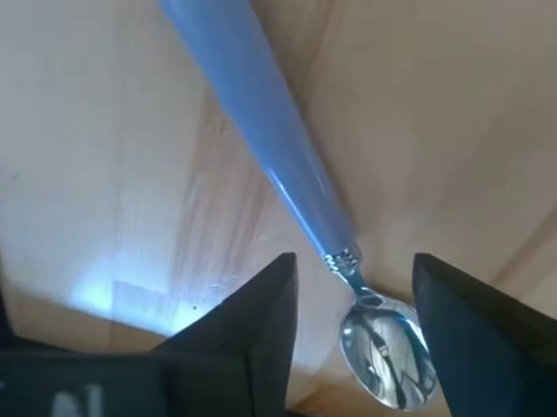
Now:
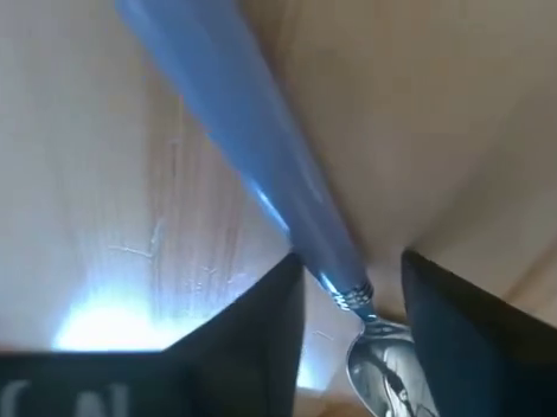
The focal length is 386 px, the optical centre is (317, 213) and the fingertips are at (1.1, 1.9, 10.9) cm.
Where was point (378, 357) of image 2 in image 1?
[369, 325]
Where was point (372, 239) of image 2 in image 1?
[363, 213]
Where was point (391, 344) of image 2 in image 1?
[382, 314]
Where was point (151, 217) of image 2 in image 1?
[191, 176]
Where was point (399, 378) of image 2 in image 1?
[387, 347]
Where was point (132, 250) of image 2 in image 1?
[169, 203]
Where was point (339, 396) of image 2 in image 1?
[331, 375]
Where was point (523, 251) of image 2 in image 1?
[509, 236]
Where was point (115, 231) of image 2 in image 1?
[158, 186]
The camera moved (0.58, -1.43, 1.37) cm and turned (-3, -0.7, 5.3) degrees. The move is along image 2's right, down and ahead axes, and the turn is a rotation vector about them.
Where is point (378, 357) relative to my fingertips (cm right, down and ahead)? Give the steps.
In image 1: (369, 325)
Lens distortion: small
Without the rotation = (369, 325) rotated by (3, 0.7, -5.3) degrees = (382, 298)
Disparity in y = 298 - 357 = -59 px
Pixels from centre = 298 - 213 = 85 px
Depth = (focal length * move down - pixels from centre * move ahead) / disparity = (386 * (-1.43) - 85 * 1.37) / (-59) = (-551.98 - 116.45) / (-59) = -668.43 / (-59) = 11.3 cm
Right of the camera = (x - centre x) * depth / focal length = (378 - 317) * 11.3 / 386 = 1.8 cm
Down from the camera = (y - centre y) * depth / focal length = (357 - 213) * 11.3 / 386 = 4.2 cm
From the fingertips = (right, down, depth) - fingertips = (1.8, 4.2, 11.3) - (1.1, 1.9, 10.9) = (0.7, 2.3, 0.4) cm
Would the fingertips close on that exact spot? no
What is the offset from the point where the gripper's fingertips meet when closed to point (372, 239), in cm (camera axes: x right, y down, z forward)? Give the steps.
In image 1: (363, 213)
Lens distortion: small
Without the rotation = (363, 213) rotated by (3, 0.7, -5.3) degrees = (367, 188)
Disparity in y = 188 - 239 = -51 px
Pixels from centre = 188 - 213 = -25 px
Depth = (focal length * move down - pixels from centre * move ahead) / disparity = (386 * (-1.43) - (-25) * 1.37) / (-51) = (-551.98 - (-34.25)) / (-51) = -517.73 / (-51) = 10.2 cm
Right of the camera = (x - centre x) * depth / focal length = (372 - 317) * 10.2 / 386 = 1.5 cm
Down from the camera = (y - centre y) * depth / focal length = (239 - 213) * 10.2 / 386 = 0.7 cm
From the fingertips = (right, down, depth) - fingertips = (1.5, 0.7, 10.2) - (1.1, 1.9, 10.9) = (0.4, -1.2, -0.7) cm
Would the fingertips close on that exact spot? maybe
